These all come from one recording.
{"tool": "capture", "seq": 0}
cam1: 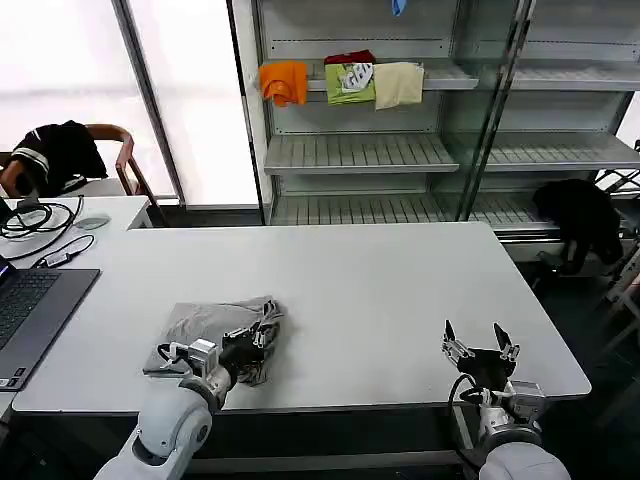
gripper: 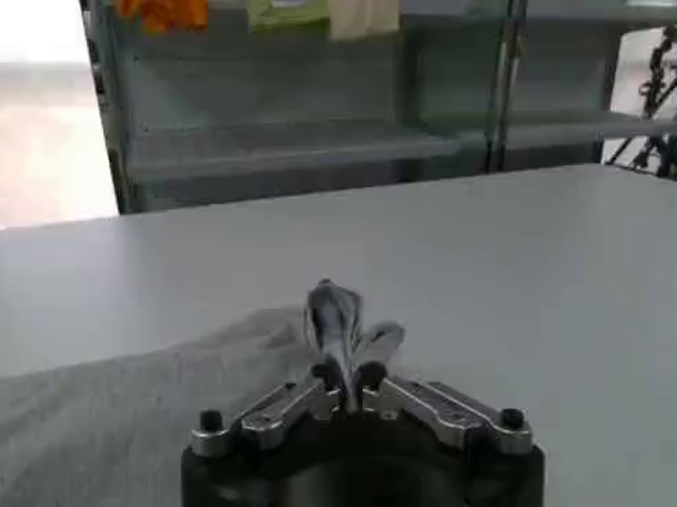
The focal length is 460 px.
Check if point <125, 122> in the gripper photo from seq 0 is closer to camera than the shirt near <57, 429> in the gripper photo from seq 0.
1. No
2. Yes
1
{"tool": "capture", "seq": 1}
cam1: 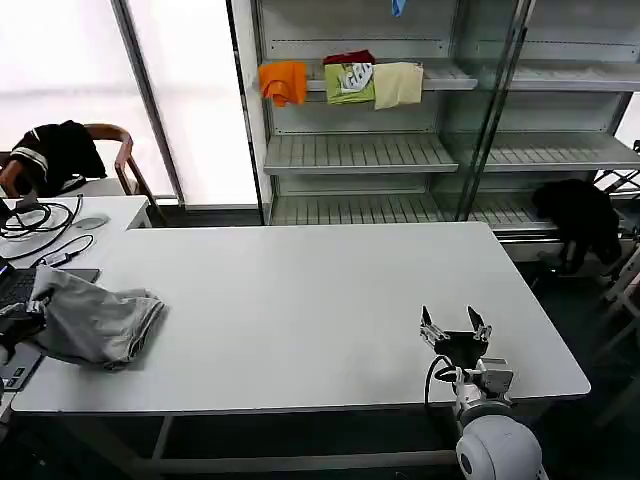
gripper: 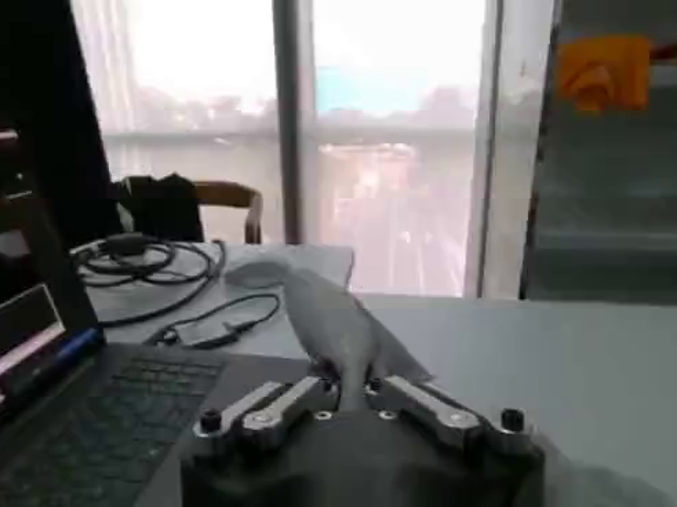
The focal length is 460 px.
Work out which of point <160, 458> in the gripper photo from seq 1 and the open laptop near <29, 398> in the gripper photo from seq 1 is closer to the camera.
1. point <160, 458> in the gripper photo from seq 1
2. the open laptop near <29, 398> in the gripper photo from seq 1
1
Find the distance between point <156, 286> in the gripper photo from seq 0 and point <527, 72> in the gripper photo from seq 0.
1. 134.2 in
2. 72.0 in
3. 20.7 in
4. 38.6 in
2
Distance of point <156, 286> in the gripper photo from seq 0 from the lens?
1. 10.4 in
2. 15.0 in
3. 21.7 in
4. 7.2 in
2
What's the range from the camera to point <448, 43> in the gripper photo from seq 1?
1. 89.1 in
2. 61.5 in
2
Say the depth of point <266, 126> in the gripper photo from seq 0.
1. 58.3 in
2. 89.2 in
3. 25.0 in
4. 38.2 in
1
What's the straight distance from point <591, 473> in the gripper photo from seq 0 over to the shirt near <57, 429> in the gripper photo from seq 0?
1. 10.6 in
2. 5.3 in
1
